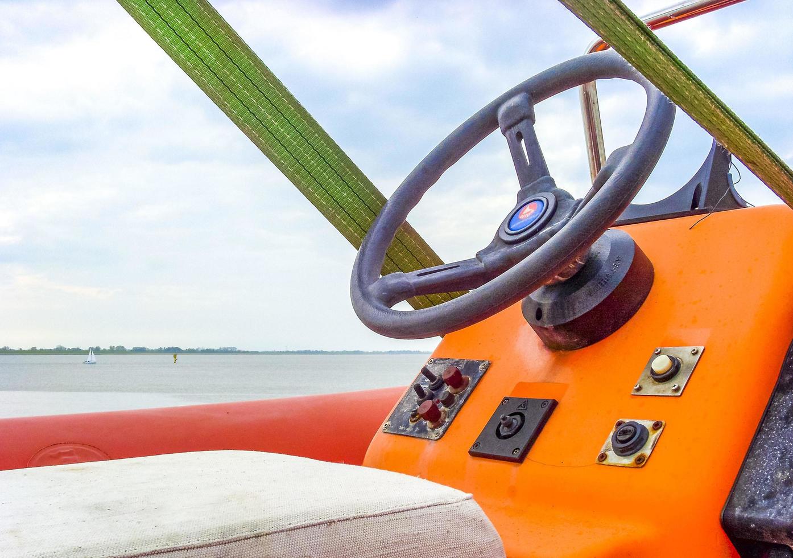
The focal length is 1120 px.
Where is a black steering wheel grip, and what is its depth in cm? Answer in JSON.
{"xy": [505, 253], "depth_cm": 106.7}
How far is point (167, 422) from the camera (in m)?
1.40
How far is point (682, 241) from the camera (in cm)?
113.2
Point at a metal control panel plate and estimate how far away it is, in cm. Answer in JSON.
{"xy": [451, 411], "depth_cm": 117.0}
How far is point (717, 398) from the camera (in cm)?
97.5
